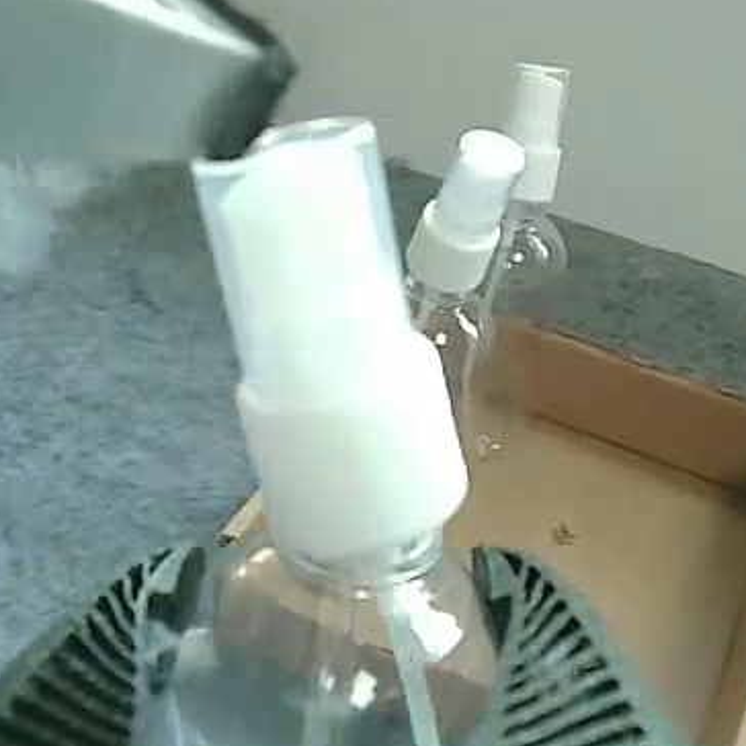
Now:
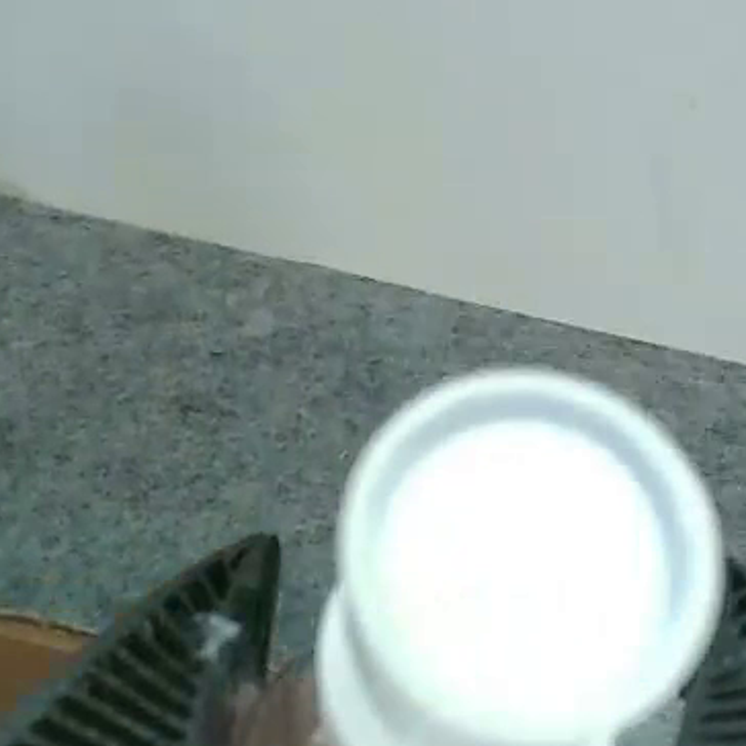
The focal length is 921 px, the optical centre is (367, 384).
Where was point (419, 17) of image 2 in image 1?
out of view
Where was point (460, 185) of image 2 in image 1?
out of view
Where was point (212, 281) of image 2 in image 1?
[614, 252]
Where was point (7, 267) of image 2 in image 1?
hidden
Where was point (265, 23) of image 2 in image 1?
[681, 109]
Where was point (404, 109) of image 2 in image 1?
out of view
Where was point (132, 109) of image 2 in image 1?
[588, 152]
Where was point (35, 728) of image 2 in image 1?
on the gripper
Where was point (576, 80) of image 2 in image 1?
out of view
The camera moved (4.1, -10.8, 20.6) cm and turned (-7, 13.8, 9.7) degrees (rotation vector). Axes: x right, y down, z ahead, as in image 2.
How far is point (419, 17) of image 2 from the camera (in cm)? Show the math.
Same point in image 1: out of view, so can't triangulate
Depth ≈ 23.3 cm
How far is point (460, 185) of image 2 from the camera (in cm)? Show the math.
Same point in image 1: out of view, so can't triangulate
Depth ≈ 26.3 cm
